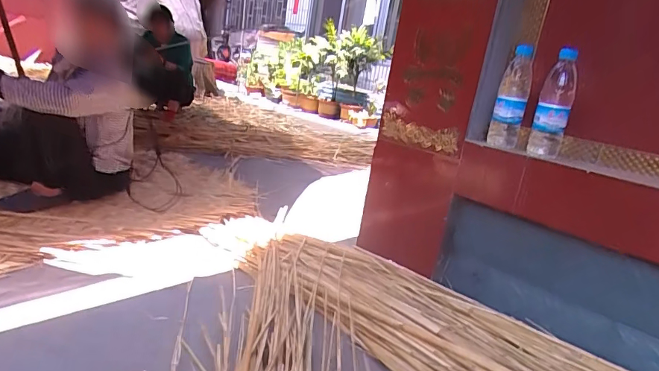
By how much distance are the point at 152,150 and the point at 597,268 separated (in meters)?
2.12

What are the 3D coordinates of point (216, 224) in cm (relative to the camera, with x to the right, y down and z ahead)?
(-42.9, 14.9, 160.7)

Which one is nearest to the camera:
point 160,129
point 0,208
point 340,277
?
point 340,277

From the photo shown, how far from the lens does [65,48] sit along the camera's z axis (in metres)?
2.38

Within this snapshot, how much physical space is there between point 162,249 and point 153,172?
79.6 cm

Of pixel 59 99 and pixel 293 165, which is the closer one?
pixel 59 99

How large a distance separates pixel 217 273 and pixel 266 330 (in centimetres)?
48.1

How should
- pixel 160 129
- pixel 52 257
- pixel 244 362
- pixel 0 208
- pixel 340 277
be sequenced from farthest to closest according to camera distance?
pixel 160 129, pixel 0 208, pixel 52 257, pixel 340 277, pixel 244 362

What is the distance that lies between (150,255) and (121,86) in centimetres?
114.8

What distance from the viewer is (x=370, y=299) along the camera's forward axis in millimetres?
981

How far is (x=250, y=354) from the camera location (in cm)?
75.9

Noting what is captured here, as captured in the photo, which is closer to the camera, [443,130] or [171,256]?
[443,130]

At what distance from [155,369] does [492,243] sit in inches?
29.87

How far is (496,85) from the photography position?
3.097 feet

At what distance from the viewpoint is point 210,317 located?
91.3 centimetres

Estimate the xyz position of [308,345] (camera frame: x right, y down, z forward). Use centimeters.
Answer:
(-3.9, 30.3, 80.3)

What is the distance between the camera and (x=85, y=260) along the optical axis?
127.8cm

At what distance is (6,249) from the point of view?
1.22 m

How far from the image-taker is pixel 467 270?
103.9 centimetres

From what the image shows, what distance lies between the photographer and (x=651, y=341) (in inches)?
31.92

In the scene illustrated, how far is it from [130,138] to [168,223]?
1.509 ft

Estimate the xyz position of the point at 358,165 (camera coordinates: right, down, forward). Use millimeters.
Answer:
(200, -143, 2945)

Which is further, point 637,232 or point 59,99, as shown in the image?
point 59,99
